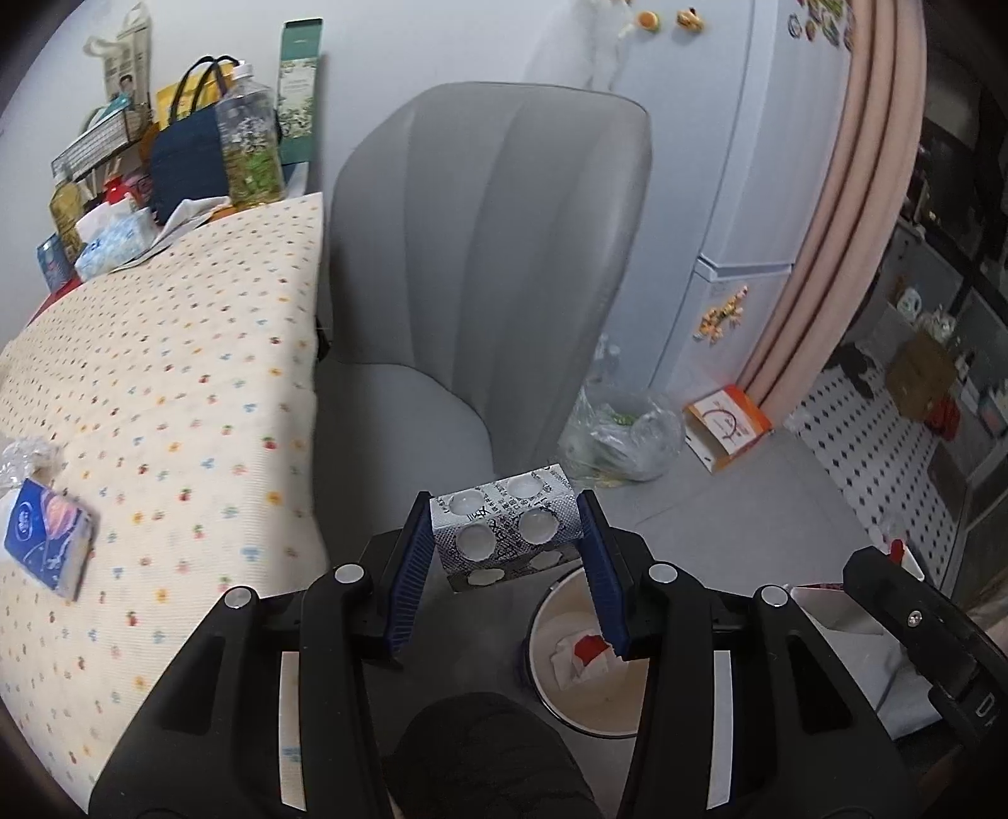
Q: Teleop here, how wide is the blister pack so I can set the jaws in centimeters?
A: 4.3 cm
Q: If I drew a straight line from the bin at pixel (586, 668) to the blister pack at pixel (504, 523), how long would it be in centimeters?
A: 62.9 cm
Q: Work out how far the blister pack is from the camera's viewpoint. Give it in centimeters.
A: 11.1 cm
Q: which is deeper the grey chair or the bin
A: The bin
